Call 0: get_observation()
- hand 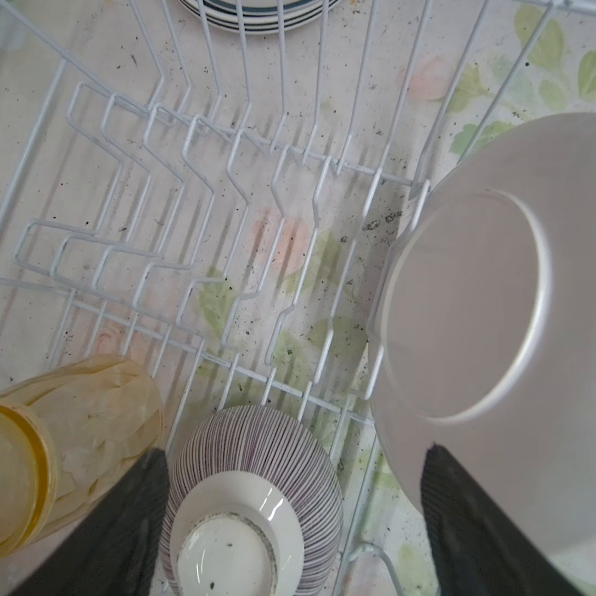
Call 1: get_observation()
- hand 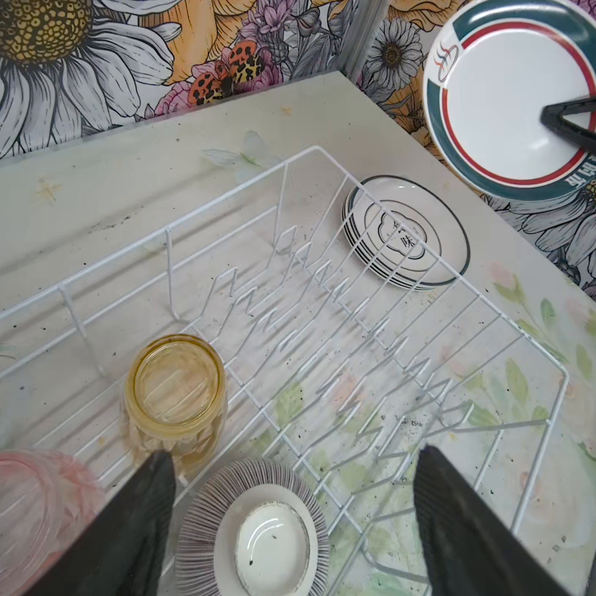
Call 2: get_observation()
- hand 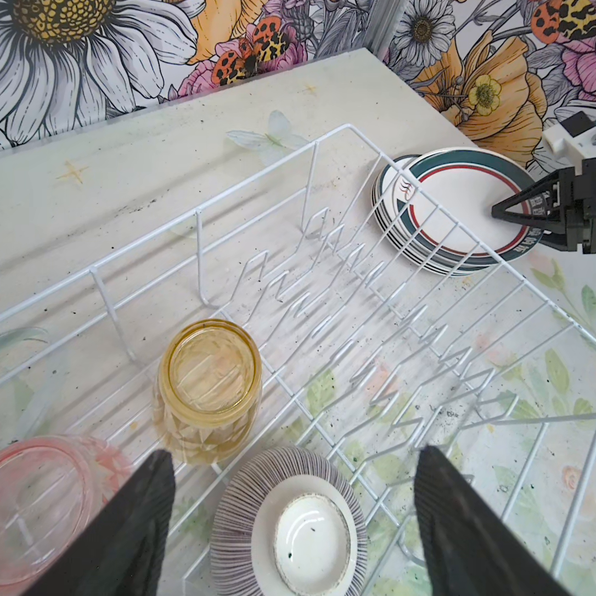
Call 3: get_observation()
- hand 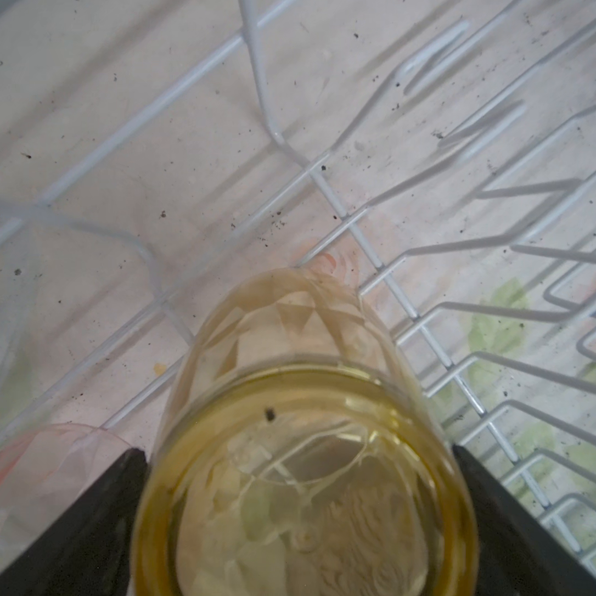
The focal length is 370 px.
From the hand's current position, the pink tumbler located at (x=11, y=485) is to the left.
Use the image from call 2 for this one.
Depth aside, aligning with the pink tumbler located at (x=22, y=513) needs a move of 128 mm left and 90 mm down.
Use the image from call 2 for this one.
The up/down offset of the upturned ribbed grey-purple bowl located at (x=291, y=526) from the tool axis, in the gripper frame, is 148 mm down.
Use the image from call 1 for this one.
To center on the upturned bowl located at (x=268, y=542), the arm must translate left.
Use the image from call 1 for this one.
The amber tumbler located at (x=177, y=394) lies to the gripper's left.
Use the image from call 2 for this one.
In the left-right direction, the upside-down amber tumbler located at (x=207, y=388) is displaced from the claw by 52 mm left.
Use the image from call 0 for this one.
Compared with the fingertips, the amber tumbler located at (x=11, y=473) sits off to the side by 123 mm left.
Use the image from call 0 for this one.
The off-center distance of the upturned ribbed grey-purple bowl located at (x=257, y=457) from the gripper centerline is 20 mm left.
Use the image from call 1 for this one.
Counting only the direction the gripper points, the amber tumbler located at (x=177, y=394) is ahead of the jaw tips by 115 mm.
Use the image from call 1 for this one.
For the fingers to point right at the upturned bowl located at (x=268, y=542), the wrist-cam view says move down.
